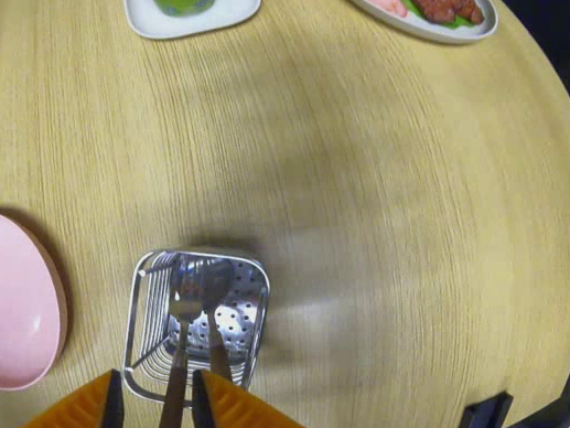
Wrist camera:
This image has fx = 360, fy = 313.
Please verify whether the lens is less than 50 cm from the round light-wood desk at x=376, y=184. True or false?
True
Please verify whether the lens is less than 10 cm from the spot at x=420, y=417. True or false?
False
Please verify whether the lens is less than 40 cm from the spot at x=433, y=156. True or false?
True
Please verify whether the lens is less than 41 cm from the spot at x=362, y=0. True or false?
True
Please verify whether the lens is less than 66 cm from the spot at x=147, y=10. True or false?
True
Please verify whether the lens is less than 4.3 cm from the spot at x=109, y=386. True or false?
False
